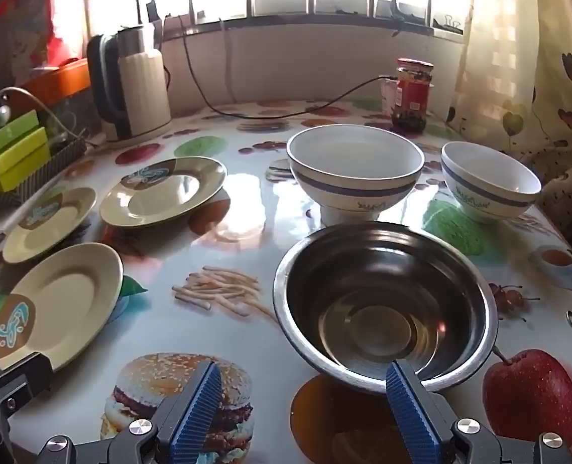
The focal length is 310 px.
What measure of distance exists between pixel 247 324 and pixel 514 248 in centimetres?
25.9

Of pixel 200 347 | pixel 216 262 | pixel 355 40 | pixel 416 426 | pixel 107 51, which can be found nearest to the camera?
pixel 416 426

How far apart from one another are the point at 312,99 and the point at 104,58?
1.581 feet

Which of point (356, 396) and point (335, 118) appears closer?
point (356, 396)

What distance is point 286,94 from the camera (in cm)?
70.8

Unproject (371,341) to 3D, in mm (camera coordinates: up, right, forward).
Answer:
(-66, 53, 175)

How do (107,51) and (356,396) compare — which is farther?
(107,51)

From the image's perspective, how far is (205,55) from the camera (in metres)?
0.65

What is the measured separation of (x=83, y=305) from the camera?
20.8 cm

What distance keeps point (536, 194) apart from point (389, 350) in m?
0.21

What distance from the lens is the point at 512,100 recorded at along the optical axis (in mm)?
457

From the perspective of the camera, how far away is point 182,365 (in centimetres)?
16.8

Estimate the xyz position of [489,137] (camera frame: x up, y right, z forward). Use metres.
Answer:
(0.222, 0.424, 0.536)

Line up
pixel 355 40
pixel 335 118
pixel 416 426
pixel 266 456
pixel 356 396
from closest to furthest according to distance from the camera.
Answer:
pixel 416 426 < pixel 266 456 < pixel 356 396 < pixel 335 118 < pixel 355 40

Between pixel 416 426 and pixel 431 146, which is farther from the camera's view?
pixel 431 146

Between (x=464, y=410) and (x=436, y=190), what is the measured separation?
0.26 meters

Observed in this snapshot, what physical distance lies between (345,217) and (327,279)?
0.07 meters

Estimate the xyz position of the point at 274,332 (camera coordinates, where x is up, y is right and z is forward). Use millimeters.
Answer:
(-63, -7, 187)

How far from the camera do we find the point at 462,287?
0.17 m

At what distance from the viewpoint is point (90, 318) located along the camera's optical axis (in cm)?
19.2

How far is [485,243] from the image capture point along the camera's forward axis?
0.25 metres

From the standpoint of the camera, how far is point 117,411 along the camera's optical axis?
0.462 feet

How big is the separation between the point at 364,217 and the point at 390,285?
0.203 feet
